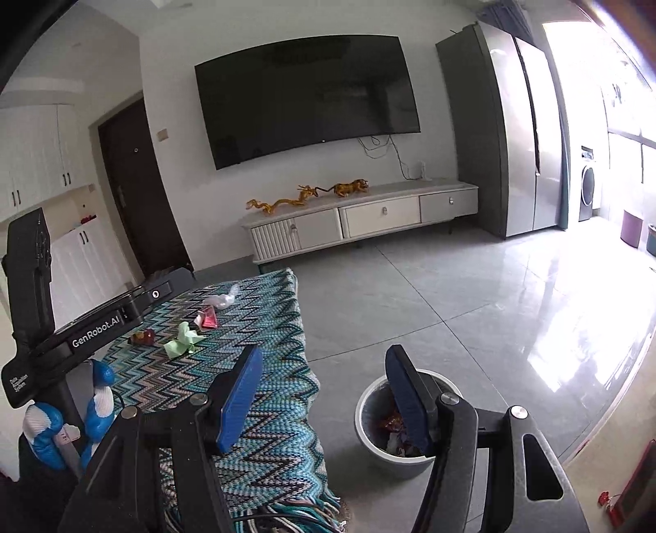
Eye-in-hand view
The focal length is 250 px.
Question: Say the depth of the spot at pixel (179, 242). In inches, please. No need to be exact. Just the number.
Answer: 91

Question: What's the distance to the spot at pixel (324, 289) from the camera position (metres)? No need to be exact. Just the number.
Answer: 1.47

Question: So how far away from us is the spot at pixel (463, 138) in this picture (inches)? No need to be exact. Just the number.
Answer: 63

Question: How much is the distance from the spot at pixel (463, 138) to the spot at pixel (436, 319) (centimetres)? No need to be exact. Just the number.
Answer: 162

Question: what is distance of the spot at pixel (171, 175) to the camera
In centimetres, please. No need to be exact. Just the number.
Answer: 153

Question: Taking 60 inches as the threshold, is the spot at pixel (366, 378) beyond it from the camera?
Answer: no

